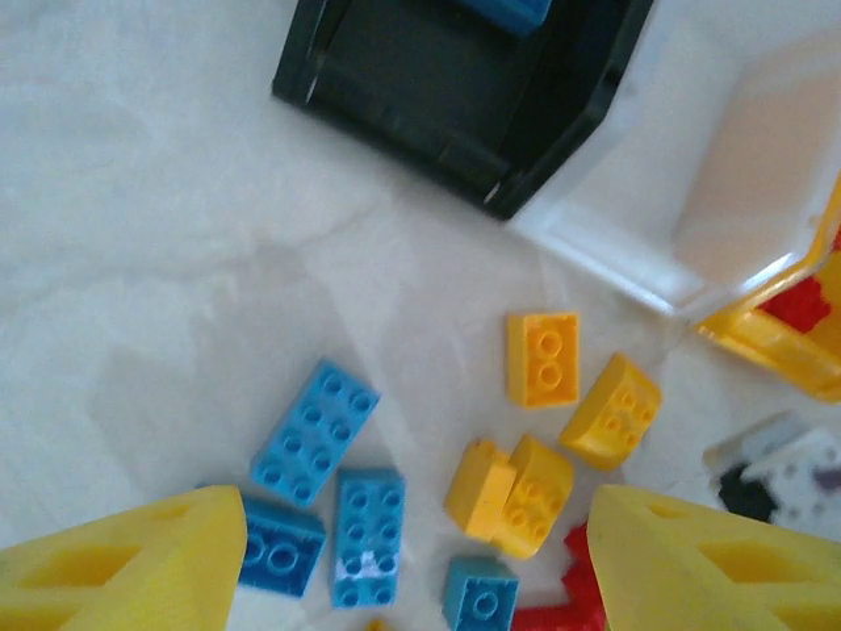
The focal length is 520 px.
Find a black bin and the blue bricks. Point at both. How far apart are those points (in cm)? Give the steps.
Black bin: at (432, 104), depth ≈ 25.9 cm
Blue bricks: at (312, 430), depth ≈ 23.7 cm
Offset in the image plane ≈ 16.9 cm
Depth offset = 25.9 − 23.7 = 2.2 cm
Distance = √(offset in the image plane² + depth offset²) = √(16.9² + 2.2²) = 17.0 cm
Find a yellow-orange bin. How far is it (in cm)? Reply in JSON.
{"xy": [774, 349], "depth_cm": 28.6}
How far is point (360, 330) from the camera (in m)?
0.260
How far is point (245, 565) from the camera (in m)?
0.233
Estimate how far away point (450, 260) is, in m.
0.270
